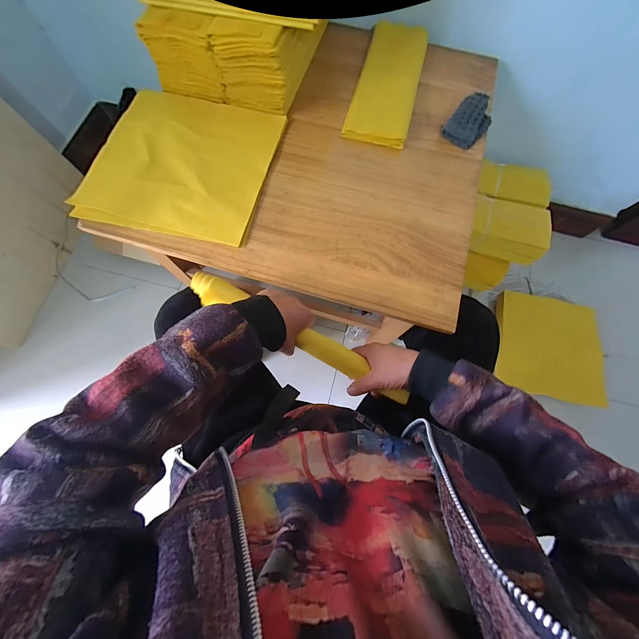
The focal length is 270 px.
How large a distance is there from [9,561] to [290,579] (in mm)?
146

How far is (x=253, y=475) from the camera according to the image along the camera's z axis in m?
0.237

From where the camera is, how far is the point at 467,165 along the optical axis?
517 mm

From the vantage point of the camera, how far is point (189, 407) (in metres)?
0.244

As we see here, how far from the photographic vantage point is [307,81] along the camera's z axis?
0.580 meters

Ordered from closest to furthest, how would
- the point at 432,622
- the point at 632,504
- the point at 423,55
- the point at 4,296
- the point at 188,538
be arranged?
the point at 432,622
the point at 188,538
the point at 632,504
the point at 423,55
the point at 4,296

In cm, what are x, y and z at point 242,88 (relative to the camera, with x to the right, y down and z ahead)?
(-14.6, -44.0, 51.6)

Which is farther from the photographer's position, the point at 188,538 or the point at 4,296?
the point at 4,296

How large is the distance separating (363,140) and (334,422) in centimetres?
52.3

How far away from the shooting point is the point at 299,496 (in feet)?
0.684

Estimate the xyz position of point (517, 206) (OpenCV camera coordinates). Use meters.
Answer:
(0.531, -0.303, 0.728)

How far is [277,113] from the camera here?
1.766 feet

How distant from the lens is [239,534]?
0.561 ft

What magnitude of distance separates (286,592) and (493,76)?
89.7 centimetres

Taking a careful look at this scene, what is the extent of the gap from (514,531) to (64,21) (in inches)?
61.81

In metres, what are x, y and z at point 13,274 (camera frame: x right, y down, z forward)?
(-0.926, -0.136, 0.819)

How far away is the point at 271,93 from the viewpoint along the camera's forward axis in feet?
1.676

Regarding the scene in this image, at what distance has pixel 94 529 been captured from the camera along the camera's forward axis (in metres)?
0.164

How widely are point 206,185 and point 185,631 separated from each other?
551 millimetres

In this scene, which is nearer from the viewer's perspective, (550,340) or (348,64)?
(348,64)

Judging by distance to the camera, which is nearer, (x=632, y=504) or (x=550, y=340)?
(x=632, y=504)

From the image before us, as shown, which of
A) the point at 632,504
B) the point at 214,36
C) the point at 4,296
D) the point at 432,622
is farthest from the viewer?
the point at 4,296

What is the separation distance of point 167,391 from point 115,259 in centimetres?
92.4
